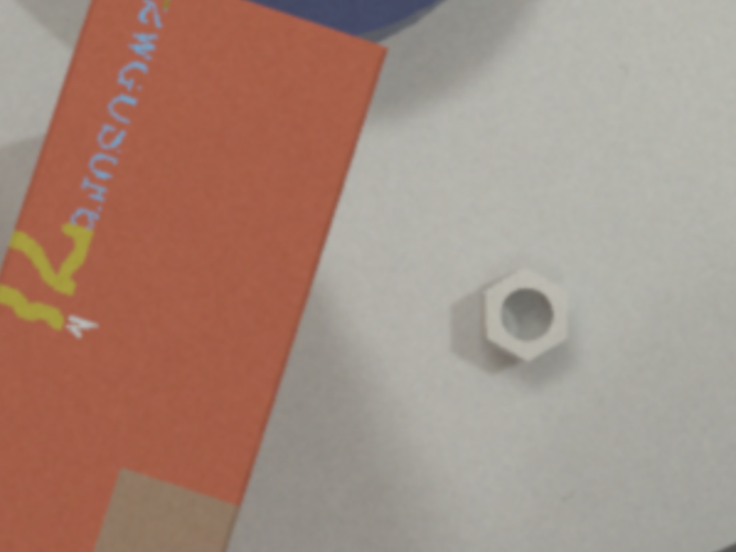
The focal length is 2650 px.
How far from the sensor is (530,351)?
0.53 m

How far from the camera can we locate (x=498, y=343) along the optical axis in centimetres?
52.6

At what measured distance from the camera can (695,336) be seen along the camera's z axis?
540mm

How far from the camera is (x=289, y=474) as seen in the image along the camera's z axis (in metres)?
0.53

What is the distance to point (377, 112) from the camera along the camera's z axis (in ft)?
1.75
